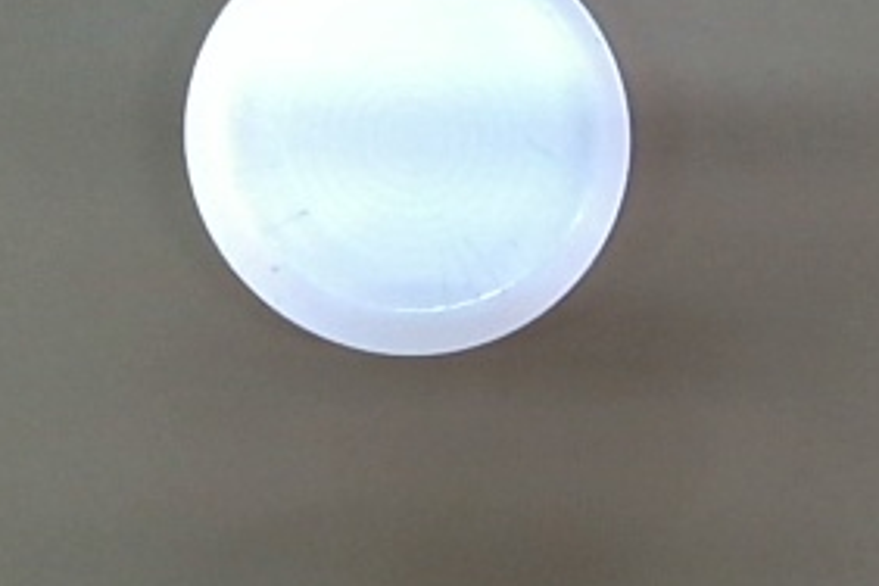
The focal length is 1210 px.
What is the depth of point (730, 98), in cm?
51.3
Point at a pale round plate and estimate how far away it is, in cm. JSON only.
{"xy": [403, 101], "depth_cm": 50.8}
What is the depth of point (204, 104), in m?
0.50
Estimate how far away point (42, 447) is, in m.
0.55
